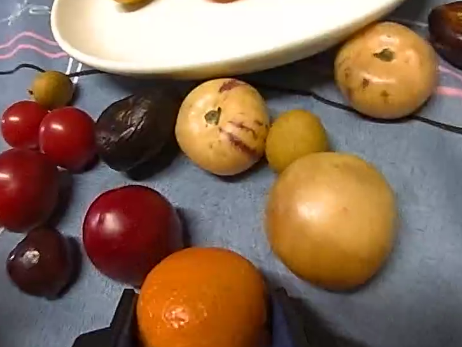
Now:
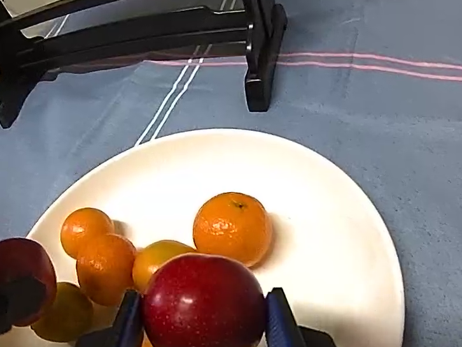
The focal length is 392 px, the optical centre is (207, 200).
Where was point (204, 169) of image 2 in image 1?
out of view
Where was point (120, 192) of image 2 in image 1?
out of view
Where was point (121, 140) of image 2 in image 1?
out of view
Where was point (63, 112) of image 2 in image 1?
out of view
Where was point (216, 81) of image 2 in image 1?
out of view
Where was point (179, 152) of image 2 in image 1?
out of view
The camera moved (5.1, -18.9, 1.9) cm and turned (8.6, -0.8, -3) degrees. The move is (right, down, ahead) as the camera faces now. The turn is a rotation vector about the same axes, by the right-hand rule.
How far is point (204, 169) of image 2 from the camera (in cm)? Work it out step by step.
In image 1: out of view, so can't triangulate
Estimated depth: about 27.9 cm
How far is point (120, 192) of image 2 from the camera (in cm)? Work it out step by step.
In image 1: out of view, so can't triangulate
Estimated depth: about 29.1 cm
